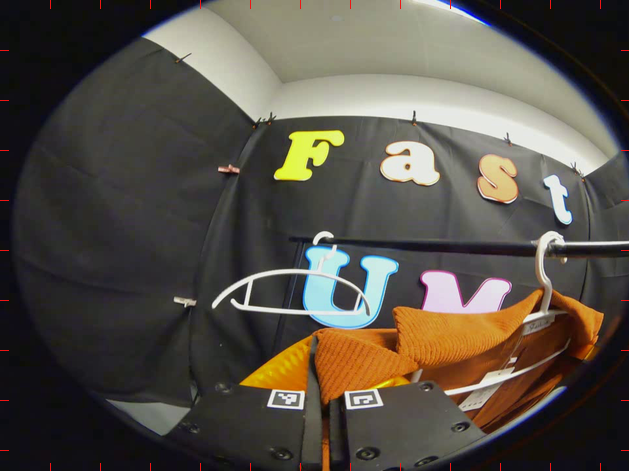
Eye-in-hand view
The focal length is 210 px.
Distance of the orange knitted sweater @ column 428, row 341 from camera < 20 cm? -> Yes
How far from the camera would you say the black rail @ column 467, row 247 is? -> Estimated at 17.9 cm.
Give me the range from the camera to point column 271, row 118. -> Maybe 106.4 cm.
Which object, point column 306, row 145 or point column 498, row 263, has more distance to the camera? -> The more distant is point column 306, row 145.
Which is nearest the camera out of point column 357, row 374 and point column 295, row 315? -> Point column 357, row 374 is closer to the camera.
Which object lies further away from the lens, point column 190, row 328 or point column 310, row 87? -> Probably point column 310, row 87.
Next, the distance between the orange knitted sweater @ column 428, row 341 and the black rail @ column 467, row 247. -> ~13.6 cm
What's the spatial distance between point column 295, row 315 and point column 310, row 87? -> roughly 211.5 cm
